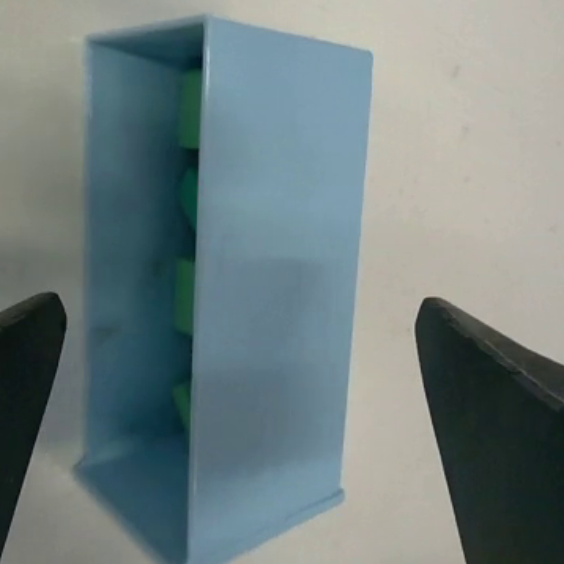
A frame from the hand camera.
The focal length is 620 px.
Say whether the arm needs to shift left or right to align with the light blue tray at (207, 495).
Looks like left.

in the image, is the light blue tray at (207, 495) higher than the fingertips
No.

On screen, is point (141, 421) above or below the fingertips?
Point (141, 421) appears below the fingertips in the shot.

